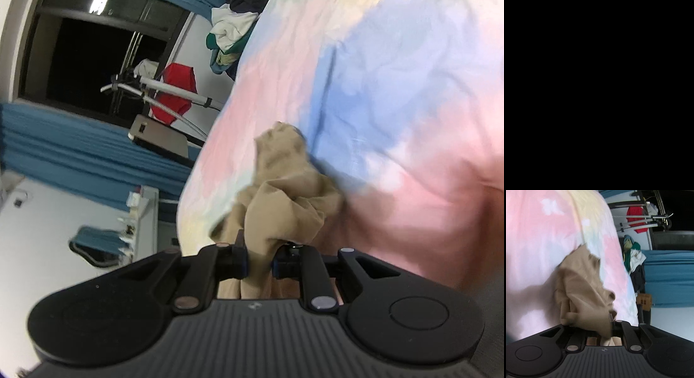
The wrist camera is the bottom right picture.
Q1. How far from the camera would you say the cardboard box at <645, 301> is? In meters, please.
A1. 1.769 meters

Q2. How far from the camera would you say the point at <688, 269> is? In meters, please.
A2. 1.379 meters

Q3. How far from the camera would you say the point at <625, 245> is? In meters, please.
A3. 1.399 meters

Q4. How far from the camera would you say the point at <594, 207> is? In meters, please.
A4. 0.467 meters

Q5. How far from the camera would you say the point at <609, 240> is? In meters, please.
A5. 0.618 meters

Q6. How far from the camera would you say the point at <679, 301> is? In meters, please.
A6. 1.727 meters

